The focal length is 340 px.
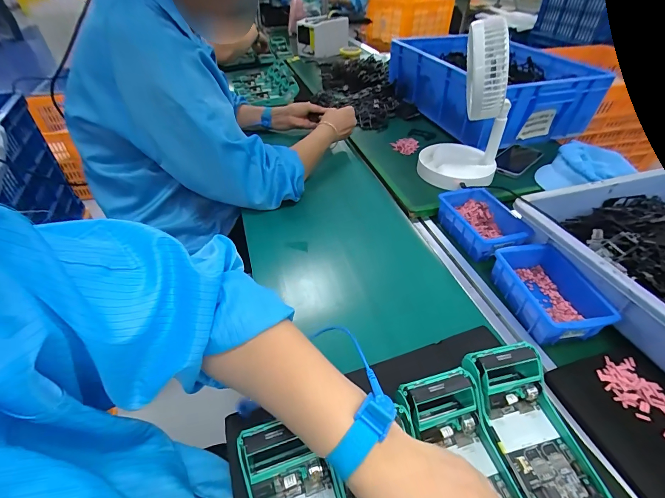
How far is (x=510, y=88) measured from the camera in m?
0.643

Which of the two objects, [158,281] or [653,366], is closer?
[158,281]

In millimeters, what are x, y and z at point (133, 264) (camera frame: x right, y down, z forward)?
(-146, 12, 248)

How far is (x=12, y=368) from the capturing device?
0.153 m

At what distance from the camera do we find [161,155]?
0.608 metres

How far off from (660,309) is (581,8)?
4.488ft

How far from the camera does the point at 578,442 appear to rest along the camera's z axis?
344mm

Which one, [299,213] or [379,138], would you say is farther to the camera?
[379,138]

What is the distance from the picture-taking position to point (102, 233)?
10.26 inches

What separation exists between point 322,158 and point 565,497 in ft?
2.237

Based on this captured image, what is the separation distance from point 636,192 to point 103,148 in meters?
0.939

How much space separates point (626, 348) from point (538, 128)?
0.537 meters

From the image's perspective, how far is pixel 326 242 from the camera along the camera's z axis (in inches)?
29.04

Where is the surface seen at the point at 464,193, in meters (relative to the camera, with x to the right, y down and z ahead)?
(0.244, -0.103, 0.621)

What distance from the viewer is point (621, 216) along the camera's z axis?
1.736ft

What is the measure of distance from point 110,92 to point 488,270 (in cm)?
68.8

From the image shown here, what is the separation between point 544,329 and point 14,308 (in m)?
0.504

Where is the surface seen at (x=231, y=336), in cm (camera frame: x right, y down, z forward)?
(-8.0, 6.9, 26.7)

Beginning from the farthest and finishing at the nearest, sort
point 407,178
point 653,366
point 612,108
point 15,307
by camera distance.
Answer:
point 612,108, point 407,178, point 653,366, point 15,307

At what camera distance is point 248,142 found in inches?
22.33

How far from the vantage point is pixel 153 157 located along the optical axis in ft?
2.012

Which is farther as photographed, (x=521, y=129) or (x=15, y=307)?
(x=521, y=129)

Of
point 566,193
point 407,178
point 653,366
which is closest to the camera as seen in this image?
point 653,366
